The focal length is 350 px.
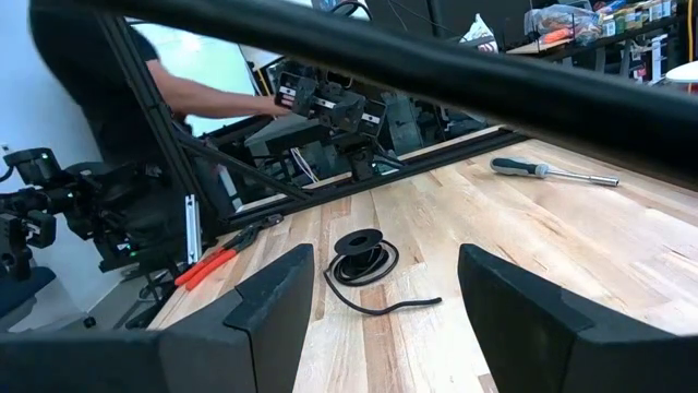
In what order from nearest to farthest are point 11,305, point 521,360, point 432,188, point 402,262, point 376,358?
point 521,360 → point 376,358 → point 402,262 → point 432,188 → point 11,305

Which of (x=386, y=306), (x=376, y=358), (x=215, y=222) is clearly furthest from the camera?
(x=215, y=222)

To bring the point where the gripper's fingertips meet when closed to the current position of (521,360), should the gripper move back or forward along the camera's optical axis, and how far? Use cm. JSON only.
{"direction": "back", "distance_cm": 3.6}

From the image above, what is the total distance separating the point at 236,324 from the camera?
6.0 centimetres

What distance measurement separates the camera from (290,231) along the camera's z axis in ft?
2.212

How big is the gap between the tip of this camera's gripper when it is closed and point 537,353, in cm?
4.9

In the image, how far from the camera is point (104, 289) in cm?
260.7

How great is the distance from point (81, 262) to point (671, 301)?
3.121 m

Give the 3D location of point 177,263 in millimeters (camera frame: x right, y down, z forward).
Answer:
(-412, 153, 808)

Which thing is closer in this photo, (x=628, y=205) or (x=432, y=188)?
(x=628, y=205)

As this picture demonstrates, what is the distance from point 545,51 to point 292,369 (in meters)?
2.338

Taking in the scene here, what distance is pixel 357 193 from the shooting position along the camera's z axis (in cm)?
75.7

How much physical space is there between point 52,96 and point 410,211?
9.991 ft

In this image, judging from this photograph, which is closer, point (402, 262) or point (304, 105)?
point (402, 262)

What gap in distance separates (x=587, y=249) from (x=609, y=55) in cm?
312.6

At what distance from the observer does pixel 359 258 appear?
17.74 inches

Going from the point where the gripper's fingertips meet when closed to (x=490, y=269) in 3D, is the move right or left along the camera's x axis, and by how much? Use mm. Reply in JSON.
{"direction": "right", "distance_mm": 22}

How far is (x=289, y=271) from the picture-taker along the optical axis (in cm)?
8.5

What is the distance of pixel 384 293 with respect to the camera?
1.334 feet

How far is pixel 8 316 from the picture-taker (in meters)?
1.839

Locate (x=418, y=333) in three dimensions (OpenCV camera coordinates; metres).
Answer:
(0.059, 0.129, 0.333)

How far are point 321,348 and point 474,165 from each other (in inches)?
19.24

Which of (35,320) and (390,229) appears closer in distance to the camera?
(390,229)

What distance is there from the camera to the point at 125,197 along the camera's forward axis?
799 mm

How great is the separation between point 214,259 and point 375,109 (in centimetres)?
39.0

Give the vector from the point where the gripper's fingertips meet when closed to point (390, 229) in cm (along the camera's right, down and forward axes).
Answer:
(4.4, 3.2, 44.4)

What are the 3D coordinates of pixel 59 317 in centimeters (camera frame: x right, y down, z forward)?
(-196.5, 79.3, 231.1)
